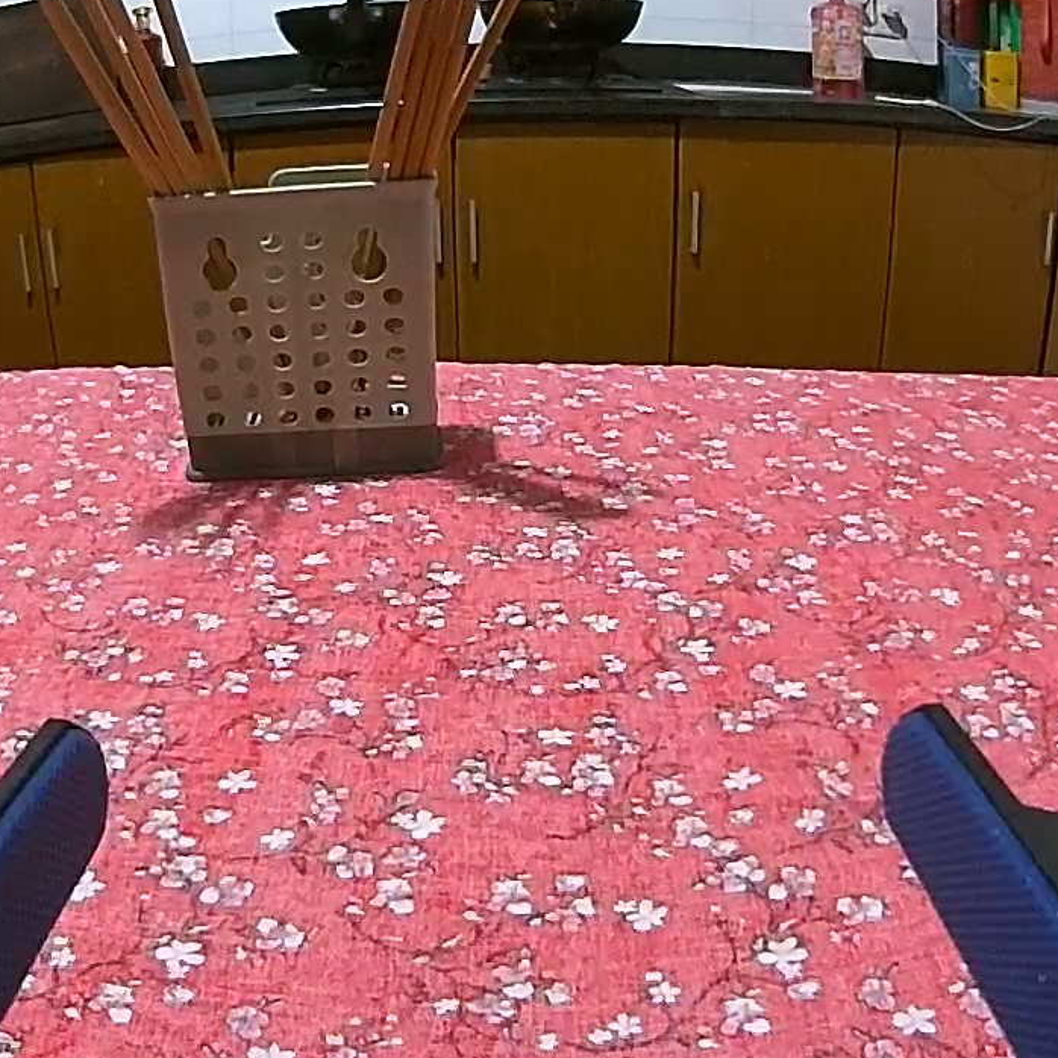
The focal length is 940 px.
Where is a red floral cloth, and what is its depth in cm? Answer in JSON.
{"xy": [494, 922], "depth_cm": 21.7}
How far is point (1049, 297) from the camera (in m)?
1.647
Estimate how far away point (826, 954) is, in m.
0.201
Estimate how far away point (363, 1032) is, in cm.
18.5
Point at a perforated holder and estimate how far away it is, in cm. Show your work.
Location: (300, 291)
Opposite edges: (168, 330), (436, 315)
Size in the image = sqrt((436 - 168)^2 + (330 - 315)^2) = 268 px
True size ≈ 13.0 cm
Depth = focal length * true size / size in the image = 940 * 13.0 / 268 = 45.6 cm
